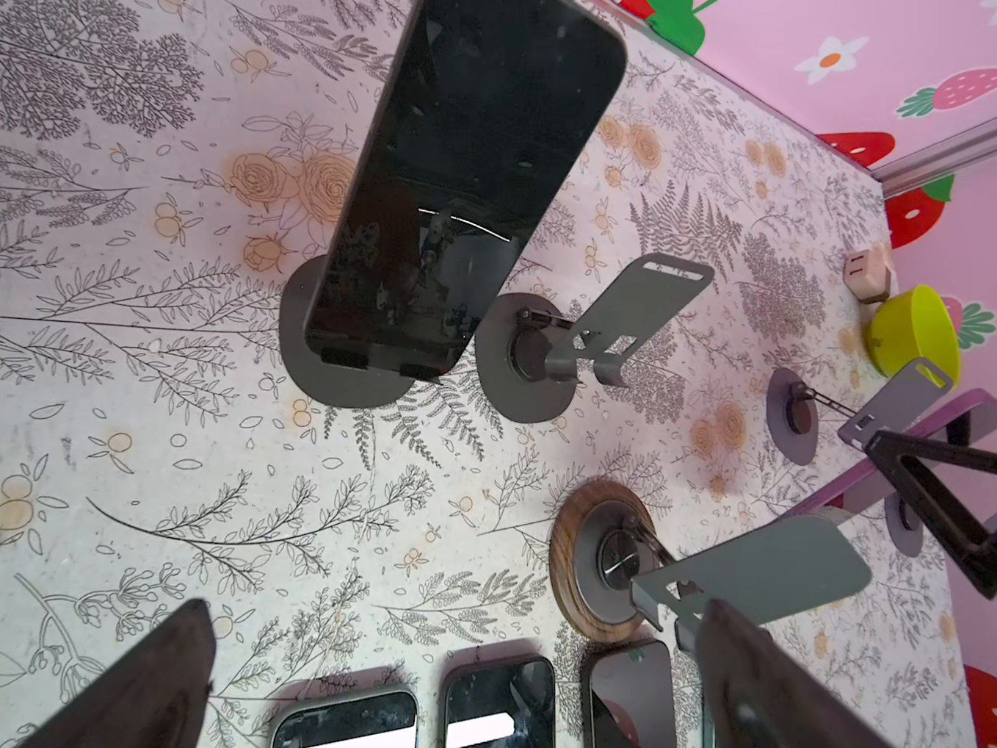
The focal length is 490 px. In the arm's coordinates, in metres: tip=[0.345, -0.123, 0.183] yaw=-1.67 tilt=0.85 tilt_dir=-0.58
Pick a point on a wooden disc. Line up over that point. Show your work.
Wooden disc: at (598, 491)
Spot straight below the gripper: (286, 541)
Error right in the image ≈ 0.199 m
Error up in the image ≈ 0.020 m
Image right, in the arm's axes = (cos(yaw), sin(yaw)) = (cos(-1.67), sin(-1.67)) = (-0.099, -0.995)
Image up, in the arm's axes = (-sin(yaw), cos(yaw)) = (0.995, -0.099)
Move = error right × image right + error up × image up = 0.199 × (-0.099, -0.995) + 0.020 × (0.995, -0.099) = (0.000, -0.200) m
Goal = tip + move = (0.345, -0.123) + (0.000, -0.200) = (0.345, -0.323) m
Length of the move = √(0.000² + (-0.200)²) = 0.200 m
Lined up before moving (within 0.02 m)? 0.200 ≥ 0.02, so no
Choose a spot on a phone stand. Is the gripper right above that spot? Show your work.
Phone stand: at (530, 344)
Spot straight below the gripper: (286, 541)
Error right in the image ≈ 0.144 m
Error up in the image ≈ 0.108 m
Image right, in the arm's axes = (cos(yaw), sin(yaw)) = (cos(-1.67), sin(-1.67)) = (-0.099, -0.995)
Image up, in the arm's axes = (-sin(yaw), cos(yaw)) = (0.995, -0.099)
Move = error right × image right + error up × image up = 0.144 × (-0.099, -0.995) + 0.108 × (0.995, -0.099) = (0.093, -0.154) m
Goal = tip + move = (0.345, -0.123) + (0.093, -0.154) = (0.438, -0.277) m
Length of the move = √(0.093² + (-0.154)²) = 0.180 m
Lined up (within 0.02 m)? 0.180 ≥ 0.02, so no
